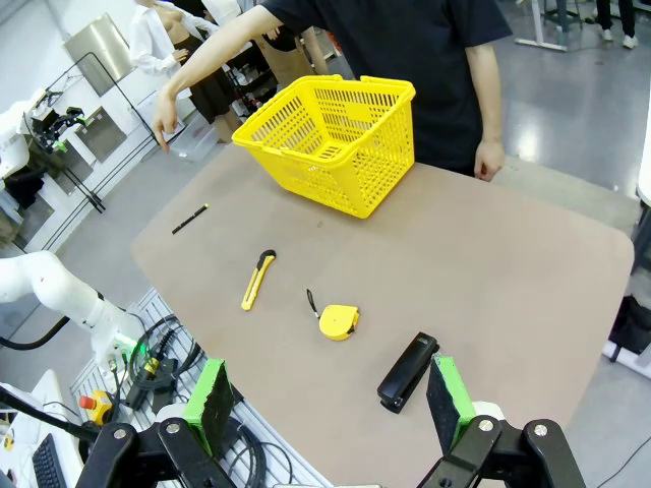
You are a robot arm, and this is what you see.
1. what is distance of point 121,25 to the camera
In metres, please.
3.049 metres.
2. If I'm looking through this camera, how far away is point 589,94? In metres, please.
2.001 metres.
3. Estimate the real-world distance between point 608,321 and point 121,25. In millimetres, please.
4538 millimetres.
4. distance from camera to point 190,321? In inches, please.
29.9 inches.
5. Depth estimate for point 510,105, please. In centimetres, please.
221.5 centimetres.
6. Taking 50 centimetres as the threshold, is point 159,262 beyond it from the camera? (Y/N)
Y.
